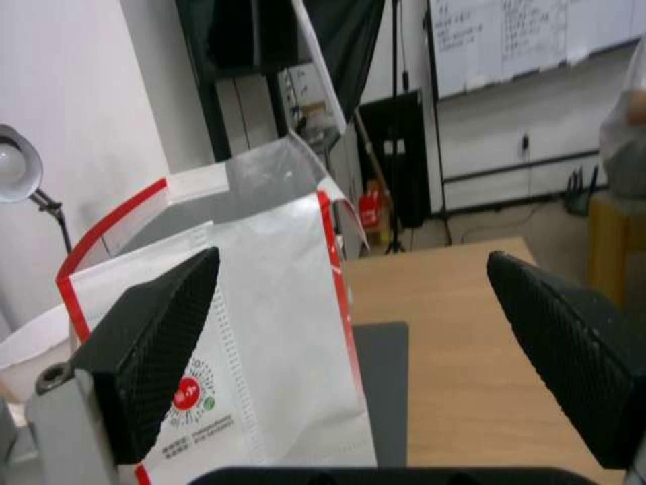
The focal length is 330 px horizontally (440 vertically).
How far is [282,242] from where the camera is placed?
9.16 inches

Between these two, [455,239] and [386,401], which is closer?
[386,401]

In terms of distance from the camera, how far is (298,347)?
25.7 centimetres

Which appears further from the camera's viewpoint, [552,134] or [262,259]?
[552,134]

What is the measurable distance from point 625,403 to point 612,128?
75.11 inches

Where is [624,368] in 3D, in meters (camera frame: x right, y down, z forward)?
(0.064, 0.020, 0.069)

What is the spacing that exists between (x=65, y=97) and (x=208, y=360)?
3.176ft

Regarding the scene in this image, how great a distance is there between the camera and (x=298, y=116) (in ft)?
6.629

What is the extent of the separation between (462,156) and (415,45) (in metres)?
0.776

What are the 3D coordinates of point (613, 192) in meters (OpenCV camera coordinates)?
(1.347, -0.180, 1.508)

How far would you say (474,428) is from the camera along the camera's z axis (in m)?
0.392

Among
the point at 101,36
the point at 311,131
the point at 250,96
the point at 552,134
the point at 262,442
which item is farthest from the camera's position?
the point at 552,134

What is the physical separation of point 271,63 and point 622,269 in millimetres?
1687

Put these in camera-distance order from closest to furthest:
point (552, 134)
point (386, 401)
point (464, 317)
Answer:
1. point (386, 401)
2. point (464, 317)
3. point (552, 134)

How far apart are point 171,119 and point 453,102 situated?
7.447 feet

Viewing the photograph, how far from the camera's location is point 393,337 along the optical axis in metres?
0.560

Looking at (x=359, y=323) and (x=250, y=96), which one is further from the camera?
(x=250, y=96)

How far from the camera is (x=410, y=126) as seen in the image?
8.586 feet

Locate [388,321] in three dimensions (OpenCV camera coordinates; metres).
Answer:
(0.118, 0.107, 0.602)

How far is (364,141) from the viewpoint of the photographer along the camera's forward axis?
2.740 metres

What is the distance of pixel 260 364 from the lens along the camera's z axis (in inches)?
10.13

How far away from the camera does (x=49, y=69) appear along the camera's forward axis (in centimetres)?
87.3

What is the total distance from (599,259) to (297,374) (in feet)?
6.191
